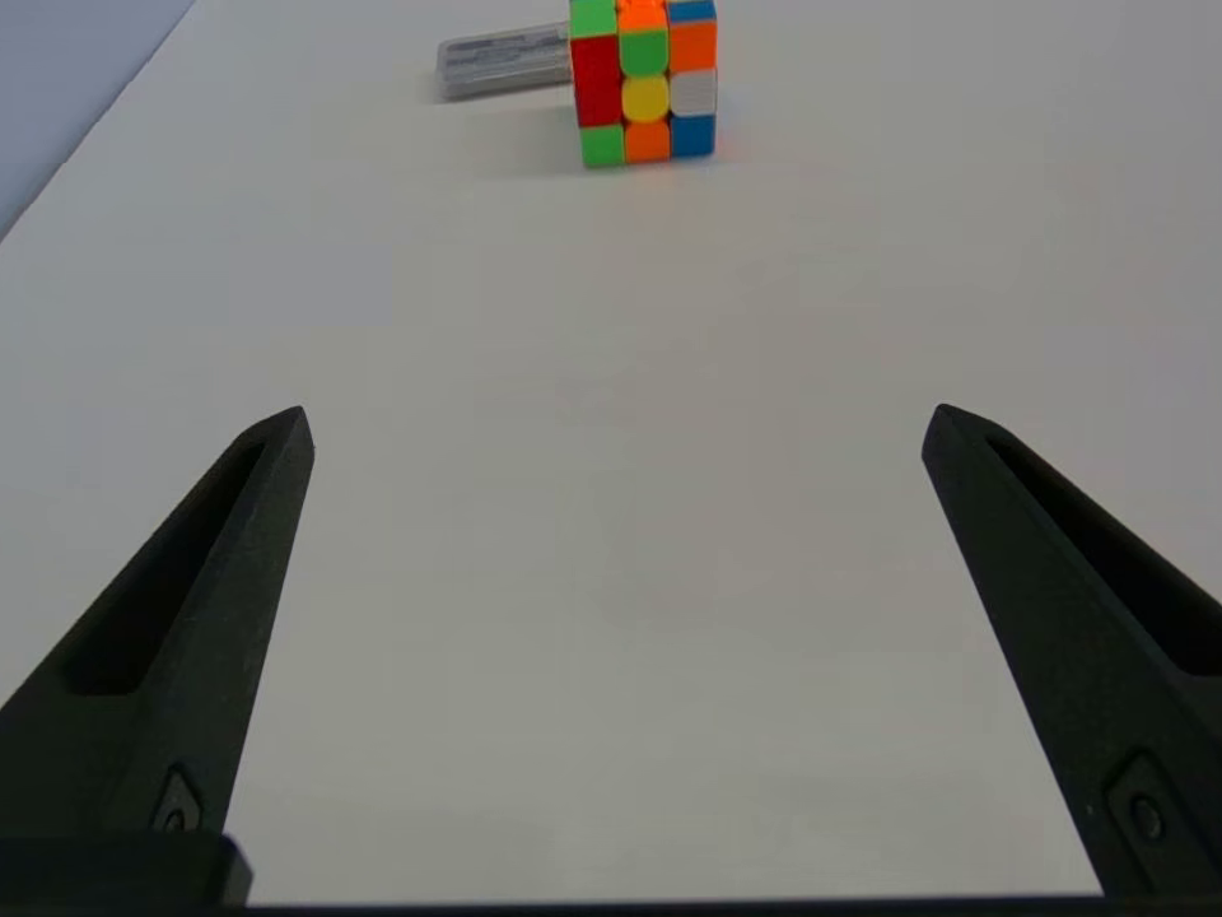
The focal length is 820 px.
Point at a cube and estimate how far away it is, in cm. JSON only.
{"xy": [642, 40], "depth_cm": 30.5}
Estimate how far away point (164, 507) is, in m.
0.266
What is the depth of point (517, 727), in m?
0.208
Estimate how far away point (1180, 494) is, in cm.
22.2
